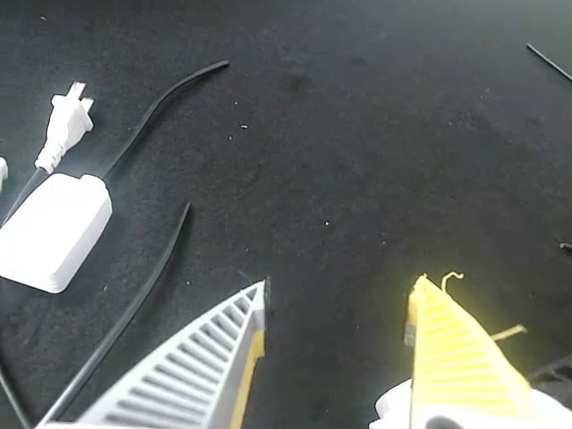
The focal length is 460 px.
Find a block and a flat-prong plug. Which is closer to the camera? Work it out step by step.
Block: at (50, 228), depth ≈ 19.3 cm
Flat-prong plug: at (65, 123), depth ≈ 23.1 cm
Compare the depths: 19.3 < 23.1
Closer: block
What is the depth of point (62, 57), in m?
0.277
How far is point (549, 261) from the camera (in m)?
0.261
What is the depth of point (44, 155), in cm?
22.5
